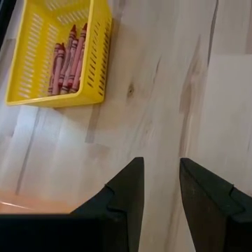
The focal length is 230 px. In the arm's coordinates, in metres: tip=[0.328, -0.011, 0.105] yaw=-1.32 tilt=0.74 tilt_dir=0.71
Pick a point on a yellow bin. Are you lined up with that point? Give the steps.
Yellow bin: pixel (28, 66)
Where the gripper would land if lowered straight down: (200, 182)
Error right in the image ≈ -0.197 m
Error up in the image ≈ 0.146 m
Image right, in the arm's axes = (cos(yaw), sin(yaw)) = (cos(-1.32), sin(-1.32)) = (0.248, -0.969)
Image up, in the arm's axes = (-sin(yaw), cos(yaw)) = (0.969, 0.248)
Move = error right × image right + error up × image up = -0.197 × (0.248, -0.969) + 0.146 × (0.969, 0.248) = (0.093, 0.227) m
Goal = tip + move = (0.328, -0.011) + (0.093, 0.227) = (0.421, 0.216) m
Length of the move = √(0.093² + 0.227²) = 0.245 m
Lined up (within 0.02 m)? 0.245 ≥ 0.02, so no
